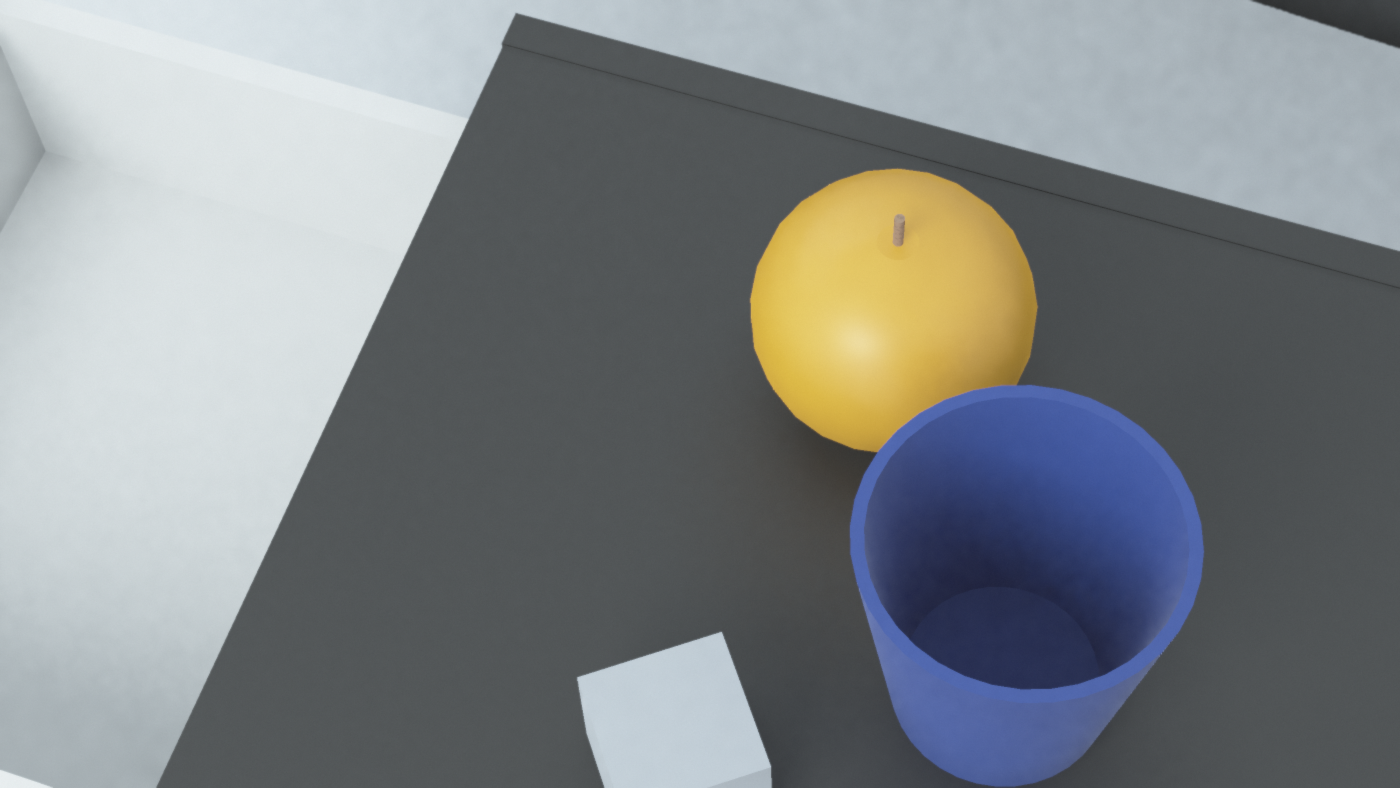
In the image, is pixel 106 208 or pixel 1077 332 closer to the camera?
pixel 1077 332

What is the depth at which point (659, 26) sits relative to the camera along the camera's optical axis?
114.1 cm

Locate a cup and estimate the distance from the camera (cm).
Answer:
[1020,575], 64.0 cm

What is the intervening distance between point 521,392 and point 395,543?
2.02 inches

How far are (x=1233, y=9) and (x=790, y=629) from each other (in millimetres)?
576

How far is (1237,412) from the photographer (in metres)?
0.67

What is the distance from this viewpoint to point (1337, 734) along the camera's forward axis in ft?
2.06

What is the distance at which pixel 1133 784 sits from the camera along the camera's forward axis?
2.050 feet

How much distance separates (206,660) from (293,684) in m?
0.12

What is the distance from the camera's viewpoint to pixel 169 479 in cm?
78.7

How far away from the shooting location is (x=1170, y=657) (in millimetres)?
640

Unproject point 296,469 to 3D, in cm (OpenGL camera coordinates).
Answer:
(-11.8, -2.2, -78.7)

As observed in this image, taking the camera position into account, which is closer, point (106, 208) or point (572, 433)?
point (572, 433)

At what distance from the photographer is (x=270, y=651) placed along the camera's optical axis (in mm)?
647

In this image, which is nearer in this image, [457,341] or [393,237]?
[457,341]

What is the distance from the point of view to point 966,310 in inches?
24.42

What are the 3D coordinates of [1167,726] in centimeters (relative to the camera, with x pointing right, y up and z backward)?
(11.0, -7.8, -63.1)

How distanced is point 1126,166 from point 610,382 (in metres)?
0.47
